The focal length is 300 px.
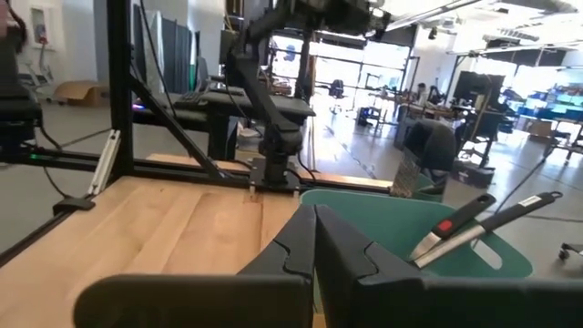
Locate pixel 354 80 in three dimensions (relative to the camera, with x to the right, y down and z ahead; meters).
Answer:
(1.098, -1.417, 4.911)

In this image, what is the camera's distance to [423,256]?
42.6cm

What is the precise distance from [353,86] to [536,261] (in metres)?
3.477

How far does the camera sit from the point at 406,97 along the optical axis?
15.603 ft

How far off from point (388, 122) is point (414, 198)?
185.37 inches

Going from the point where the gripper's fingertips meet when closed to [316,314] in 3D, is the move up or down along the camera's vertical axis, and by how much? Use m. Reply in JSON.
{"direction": "down", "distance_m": 0.164}

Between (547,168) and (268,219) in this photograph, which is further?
(547,168)

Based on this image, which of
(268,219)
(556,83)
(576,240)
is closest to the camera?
(268,219)

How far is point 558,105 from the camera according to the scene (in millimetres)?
4424

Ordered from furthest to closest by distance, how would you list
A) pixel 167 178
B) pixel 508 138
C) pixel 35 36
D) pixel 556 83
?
pixel 508 138
pixel 556 83
pixel 35 36
pixel 167 178

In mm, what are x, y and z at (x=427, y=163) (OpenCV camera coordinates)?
(230, -4, 488)

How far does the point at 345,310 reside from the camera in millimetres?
67

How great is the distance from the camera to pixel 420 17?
457.8 cm

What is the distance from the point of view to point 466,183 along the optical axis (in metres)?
3.638

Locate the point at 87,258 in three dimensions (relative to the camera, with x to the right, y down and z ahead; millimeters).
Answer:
(-282, 130, 410)

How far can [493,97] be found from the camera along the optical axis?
3641 mm

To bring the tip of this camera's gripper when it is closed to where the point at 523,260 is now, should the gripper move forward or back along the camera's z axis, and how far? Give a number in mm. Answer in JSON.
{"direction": "forward", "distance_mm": 237}

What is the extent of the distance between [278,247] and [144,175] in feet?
2.300

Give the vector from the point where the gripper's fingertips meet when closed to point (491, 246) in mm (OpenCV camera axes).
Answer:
(270, 93, 296)

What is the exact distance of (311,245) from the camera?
0.072 metres

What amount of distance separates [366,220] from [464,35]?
5.327 meters

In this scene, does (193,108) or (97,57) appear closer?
(193,108)

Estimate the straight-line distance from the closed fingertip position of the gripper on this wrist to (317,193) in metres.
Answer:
0.333

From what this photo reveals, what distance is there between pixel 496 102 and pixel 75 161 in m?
4.350

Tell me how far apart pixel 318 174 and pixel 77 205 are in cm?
56.8

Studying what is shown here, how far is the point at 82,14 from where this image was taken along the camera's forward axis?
4.142 m
